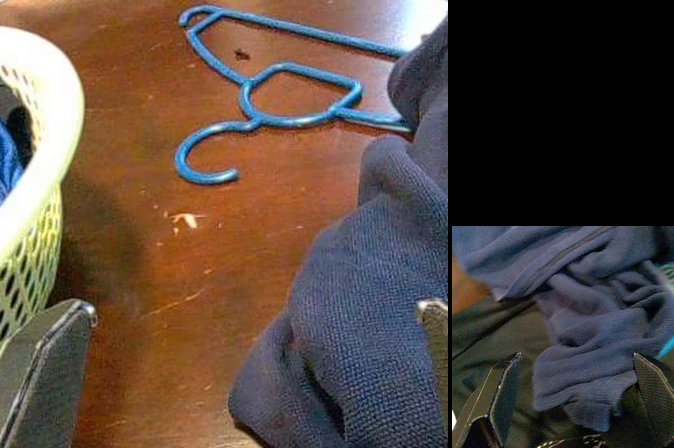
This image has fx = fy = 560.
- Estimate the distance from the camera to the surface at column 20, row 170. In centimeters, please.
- About 29.1 centimeters.
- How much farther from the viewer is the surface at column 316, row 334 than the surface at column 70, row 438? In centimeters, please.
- About 8.4 centimeters.
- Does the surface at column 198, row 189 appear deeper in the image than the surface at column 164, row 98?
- No.
